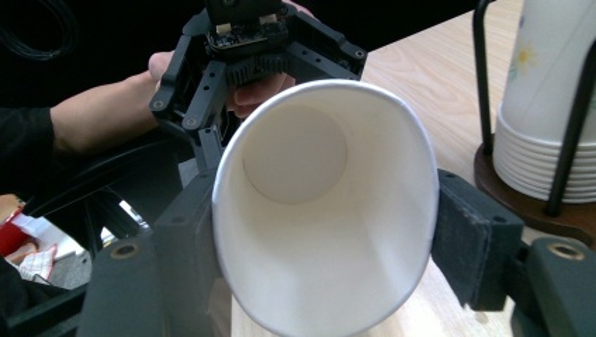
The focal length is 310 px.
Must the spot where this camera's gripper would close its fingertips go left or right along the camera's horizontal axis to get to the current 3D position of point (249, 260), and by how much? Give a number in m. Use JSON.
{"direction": "left", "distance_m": 0.024}

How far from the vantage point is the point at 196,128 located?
15.7 centimetres

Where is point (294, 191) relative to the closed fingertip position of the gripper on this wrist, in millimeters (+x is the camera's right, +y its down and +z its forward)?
(-10, 6, 45)

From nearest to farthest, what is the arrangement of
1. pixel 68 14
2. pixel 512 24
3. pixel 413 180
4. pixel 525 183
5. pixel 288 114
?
pixel 413 180, pixel 288 114, pixel 525 183, pixel 512 24, pixel 68 14

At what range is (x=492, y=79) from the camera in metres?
0.320

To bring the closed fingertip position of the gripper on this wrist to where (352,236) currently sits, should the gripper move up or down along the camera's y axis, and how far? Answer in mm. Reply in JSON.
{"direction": "down", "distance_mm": 21}

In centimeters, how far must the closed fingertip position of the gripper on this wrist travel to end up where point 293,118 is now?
3.5

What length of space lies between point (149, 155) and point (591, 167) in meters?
0.402

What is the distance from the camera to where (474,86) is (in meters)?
0.321

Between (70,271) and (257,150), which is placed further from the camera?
(70,271)

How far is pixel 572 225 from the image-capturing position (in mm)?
173

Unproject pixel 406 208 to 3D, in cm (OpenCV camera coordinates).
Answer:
(3.4, 1.3, 9.5)

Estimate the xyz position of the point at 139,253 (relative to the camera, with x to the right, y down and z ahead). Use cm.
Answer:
(-3.3, 1.8, 6.4)

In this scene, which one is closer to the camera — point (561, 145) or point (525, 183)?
point (561, 145)

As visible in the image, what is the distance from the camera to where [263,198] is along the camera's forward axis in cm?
15.5

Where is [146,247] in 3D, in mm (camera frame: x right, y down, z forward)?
(-32, 17, 66)

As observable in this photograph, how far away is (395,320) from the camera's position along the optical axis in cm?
17.8

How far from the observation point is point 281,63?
0.604 ft

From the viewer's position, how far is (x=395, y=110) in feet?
0.267

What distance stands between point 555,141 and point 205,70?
19.7 centimetres

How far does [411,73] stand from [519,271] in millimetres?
366

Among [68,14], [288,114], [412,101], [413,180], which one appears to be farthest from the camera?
[68,14]

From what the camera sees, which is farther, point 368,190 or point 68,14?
point 68,14

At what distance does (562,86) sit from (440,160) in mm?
117

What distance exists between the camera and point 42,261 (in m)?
1.350

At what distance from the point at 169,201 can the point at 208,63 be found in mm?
304

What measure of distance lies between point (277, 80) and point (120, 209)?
138.9 cm
